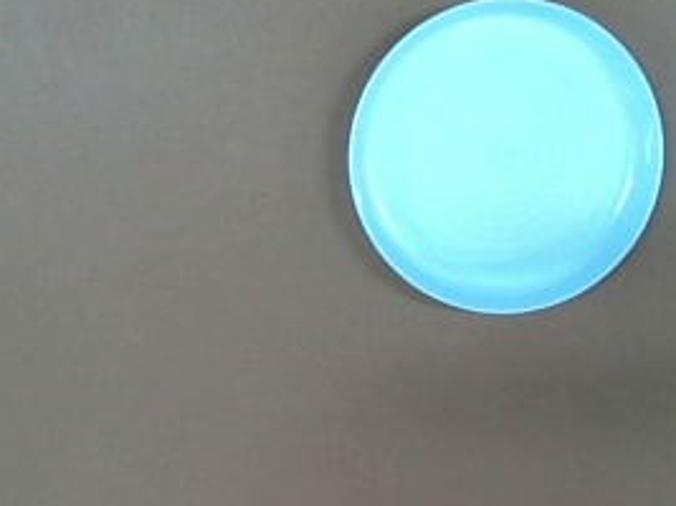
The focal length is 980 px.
1. For this image, is the spot at (168, 226) less than 1.2 m away from the camera?
yes
2. How far apart are the spot at (358, 289) and the spot at (69, 226) in real space, point to point? Tell me briefly.
Around 0.181 m.
3. What's the distance to the spot at (654, 170) from the camera position? Tell me briefly.
Maybe 0.580 m.
4. What distance is the spot at (358, 289) from the camera at? Tell me briefly.
0.607 m, roughly.
5. Between the spot at (239, 325) and the spot at (350, 383), what's the distance? Tell me briefly.
The distance is about 0.079 m.
6. How far away does the spot at (69, 226) sit from the point where this was shot? Tell me briefly.
Looks like 0.602 m.
